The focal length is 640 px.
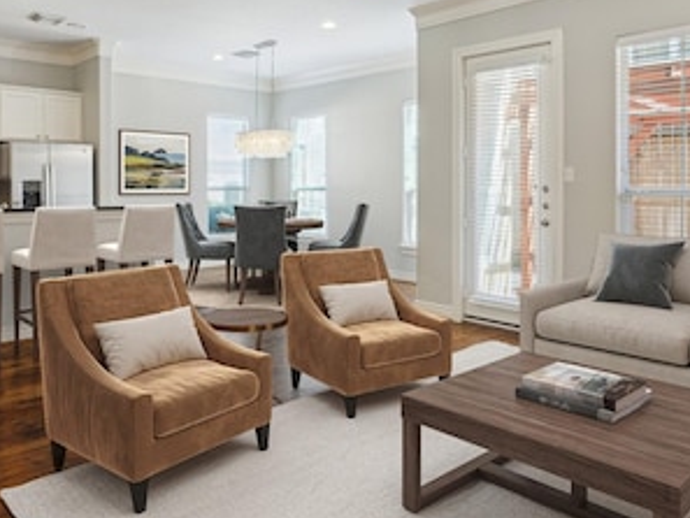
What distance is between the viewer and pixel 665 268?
13.1 feet

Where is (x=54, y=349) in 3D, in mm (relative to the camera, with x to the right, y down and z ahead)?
(-1204, 361, 2584)

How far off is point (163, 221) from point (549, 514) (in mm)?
3218

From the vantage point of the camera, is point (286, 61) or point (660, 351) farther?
point (286, 61)

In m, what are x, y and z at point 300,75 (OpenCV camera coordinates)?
(-0.64, -2.58, 8.59)

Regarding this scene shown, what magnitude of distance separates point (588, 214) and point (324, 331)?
2396 millimetres

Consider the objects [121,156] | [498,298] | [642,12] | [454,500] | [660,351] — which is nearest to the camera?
[454,500]

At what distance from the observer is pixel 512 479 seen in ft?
8.91

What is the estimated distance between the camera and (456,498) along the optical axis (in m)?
2.68

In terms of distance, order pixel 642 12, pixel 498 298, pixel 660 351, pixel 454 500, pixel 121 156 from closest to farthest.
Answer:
pixel 454 500
pixel 660 351
pixel 642 12
pixel 498 298
pixel 121 156

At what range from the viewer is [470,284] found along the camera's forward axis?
18.5ft

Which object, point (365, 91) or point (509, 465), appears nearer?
point (509, 465)

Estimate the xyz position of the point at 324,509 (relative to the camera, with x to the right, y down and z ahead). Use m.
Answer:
(-0.10, 0.90, 2.51)

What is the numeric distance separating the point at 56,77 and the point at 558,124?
17.8ft

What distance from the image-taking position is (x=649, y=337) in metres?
3.58

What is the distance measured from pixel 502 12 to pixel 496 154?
44.8 inches

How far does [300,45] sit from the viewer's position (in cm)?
692

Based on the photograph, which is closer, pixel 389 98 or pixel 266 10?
pixel 266 10

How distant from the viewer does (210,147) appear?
28.2ft

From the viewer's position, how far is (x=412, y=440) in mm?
2514

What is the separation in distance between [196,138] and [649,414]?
6849 millimetres

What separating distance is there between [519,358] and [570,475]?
3.17 ft

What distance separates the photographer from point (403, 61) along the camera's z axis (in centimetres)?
759
